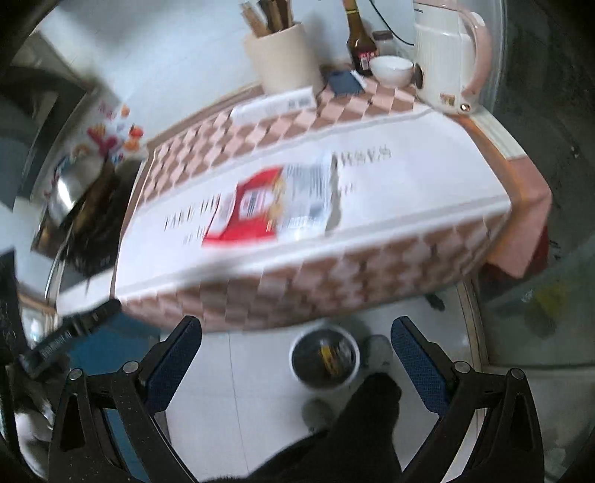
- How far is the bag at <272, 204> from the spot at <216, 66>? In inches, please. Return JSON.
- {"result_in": 19.1}
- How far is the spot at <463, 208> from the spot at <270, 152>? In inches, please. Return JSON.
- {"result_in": 13.5}
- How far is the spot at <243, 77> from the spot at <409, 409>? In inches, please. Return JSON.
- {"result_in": 53.3}
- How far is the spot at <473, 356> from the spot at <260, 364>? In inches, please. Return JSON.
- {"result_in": 39.9}
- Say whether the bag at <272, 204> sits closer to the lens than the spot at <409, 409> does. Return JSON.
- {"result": true}
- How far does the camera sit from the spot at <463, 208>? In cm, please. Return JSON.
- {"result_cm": 25.0}
